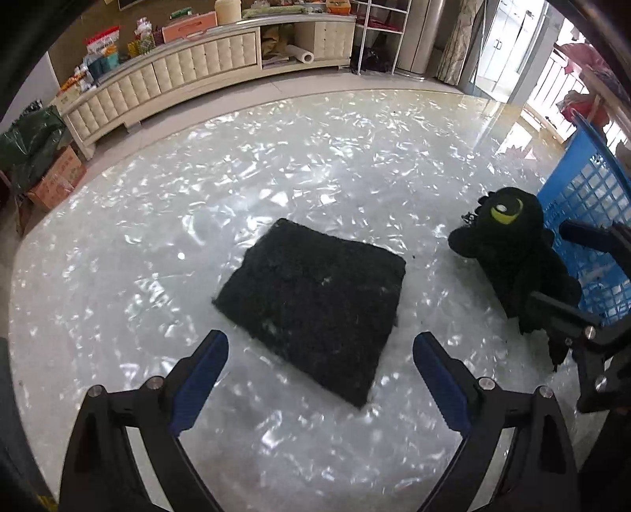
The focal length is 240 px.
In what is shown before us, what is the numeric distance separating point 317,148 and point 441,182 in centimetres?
12.1

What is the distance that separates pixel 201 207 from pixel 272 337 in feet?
0.38

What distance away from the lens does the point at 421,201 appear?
18.7 centimetres

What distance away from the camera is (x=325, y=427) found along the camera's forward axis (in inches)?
4.52

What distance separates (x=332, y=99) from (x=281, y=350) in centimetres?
28.3

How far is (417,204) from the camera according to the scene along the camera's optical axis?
185mm

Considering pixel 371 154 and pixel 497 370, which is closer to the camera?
pixel 497 370

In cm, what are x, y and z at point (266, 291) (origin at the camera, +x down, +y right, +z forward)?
(1.6, -3.0, 13.6)

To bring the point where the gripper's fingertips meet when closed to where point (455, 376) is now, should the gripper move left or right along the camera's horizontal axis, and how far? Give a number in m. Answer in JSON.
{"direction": "right", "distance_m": 0.050}

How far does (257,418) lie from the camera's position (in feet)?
0.37

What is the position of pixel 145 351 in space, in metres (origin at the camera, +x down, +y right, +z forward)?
(0.058, -0.115, 0.122)

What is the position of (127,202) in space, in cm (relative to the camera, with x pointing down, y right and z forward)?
(-5.7, -18.0, 16.9)

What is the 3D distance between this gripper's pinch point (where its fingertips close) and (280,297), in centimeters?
2.7

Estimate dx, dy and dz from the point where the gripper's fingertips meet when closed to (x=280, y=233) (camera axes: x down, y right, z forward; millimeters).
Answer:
(-54, -24, 23)

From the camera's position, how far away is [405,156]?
0.21 meters

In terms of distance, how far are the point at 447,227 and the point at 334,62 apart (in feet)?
4.91

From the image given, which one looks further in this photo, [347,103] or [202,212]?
[347,103]

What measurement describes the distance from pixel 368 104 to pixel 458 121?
0.476 feet

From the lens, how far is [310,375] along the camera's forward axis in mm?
119

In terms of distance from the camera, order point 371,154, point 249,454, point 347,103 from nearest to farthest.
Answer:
point 249,454
point 371,154
point 347,103

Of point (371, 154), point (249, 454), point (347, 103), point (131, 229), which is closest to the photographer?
point (249, 454)

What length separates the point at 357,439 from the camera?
112 millimetres

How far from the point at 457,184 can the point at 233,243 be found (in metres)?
0.21

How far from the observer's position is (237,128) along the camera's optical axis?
0.21 m

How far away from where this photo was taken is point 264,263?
14.3cm

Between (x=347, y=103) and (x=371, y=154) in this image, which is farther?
(x=347, y=103)

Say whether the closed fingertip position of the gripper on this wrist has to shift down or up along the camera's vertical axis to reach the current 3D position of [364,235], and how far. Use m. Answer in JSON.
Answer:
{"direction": "up", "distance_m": 0.055}
